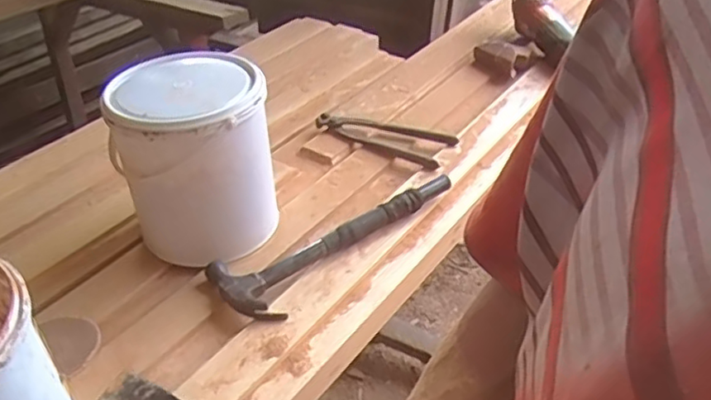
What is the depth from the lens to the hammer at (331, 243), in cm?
77.1
